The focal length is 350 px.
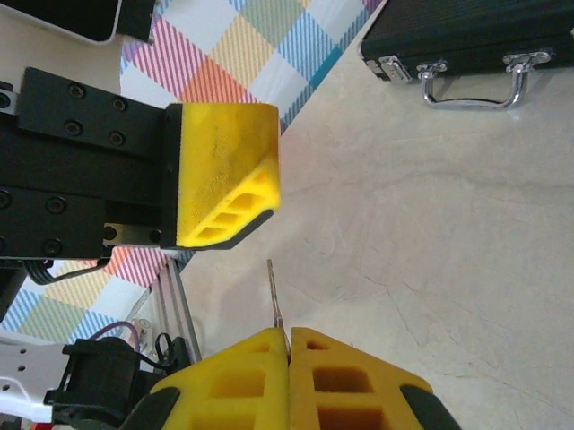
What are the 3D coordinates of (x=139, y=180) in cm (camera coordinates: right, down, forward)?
(-6.0, -1.5, 14.8)

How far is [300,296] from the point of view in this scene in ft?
1.27

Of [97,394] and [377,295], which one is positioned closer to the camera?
[377,295]

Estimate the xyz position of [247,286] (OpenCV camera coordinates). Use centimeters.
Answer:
(-4.6, 9.3, 47.0)

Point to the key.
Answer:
[273, 290]

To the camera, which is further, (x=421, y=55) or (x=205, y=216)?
(x=421, y=55)

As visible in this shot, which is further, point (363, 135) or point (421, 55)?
point (363, 135)

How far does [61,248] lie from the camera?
0.406ft

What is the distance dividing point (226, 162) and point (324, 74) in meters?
0.64

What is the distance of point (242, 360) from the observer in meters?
0.07

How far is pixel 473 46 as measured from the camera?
308 millimetres

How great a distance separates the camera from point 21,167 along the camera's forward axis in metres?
0.12

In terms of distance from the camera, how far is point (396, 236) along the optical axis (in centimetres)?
33.2

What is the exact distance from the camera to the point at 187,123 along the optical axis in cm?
13.7

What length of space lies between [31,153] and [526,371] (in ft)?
0.91

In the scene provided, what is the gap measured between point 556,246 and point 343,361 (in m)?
0.23

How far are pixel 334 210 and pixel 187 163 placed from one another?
299mm

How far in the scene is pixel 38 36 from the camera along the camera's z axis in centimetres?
13.0
